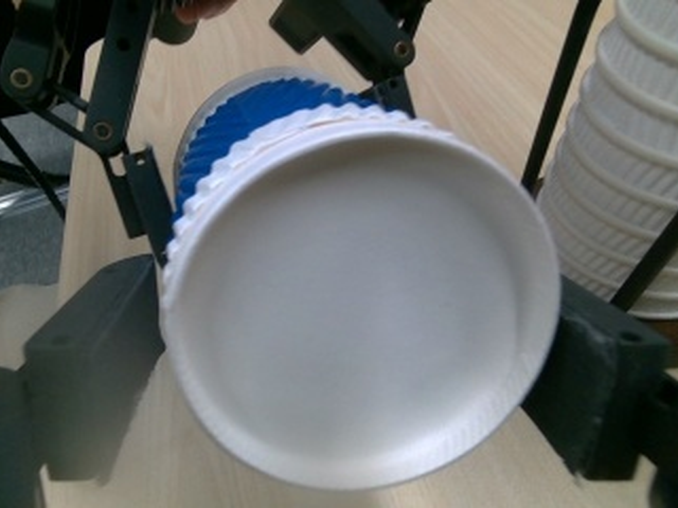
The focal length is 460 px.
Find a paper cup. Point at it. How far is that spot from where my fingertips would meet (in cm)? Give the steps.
Where the fingertips would meet: pixel (313, 280), depth ≈ 11.2 cm
Paper cup: pixel (361, 278), depth ≈ 7.1 cm
Forward = object depth - fingertip depth = 7.1 - 11.2 = -4.1 cm
Right of the fingertips ≈ 0.4 cm
Down from the fingertips ≈ -0.3 cm
Total distance = sqrt(forward^2 + right^2 + down^2) = sqrt((-4.1)^2 + 0.4^2 + (-0.3)^2) = 4.1 cm
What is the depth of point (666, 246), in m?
0.142
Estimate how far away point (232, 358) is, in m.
0.073
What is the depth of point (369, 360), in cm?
7.5
